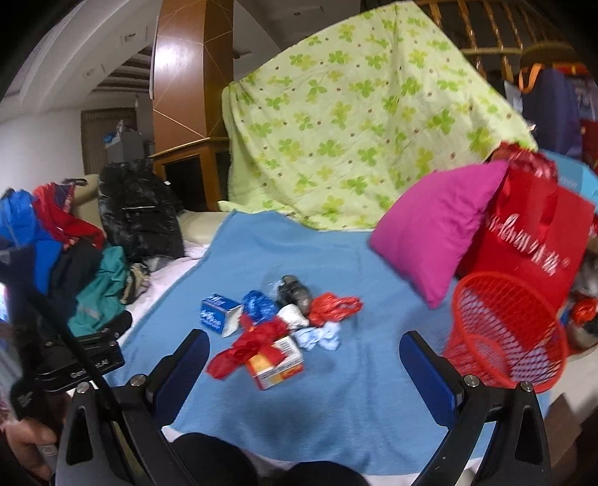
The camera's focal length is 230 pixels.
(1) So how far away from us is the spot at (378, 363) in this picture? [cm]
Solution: 37.3cm
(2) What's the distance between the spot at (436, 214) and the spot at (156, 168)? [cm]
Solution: 135.6cm
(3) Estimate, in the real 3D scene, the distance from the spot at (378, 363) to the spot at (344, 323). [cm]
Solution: 13.0cm
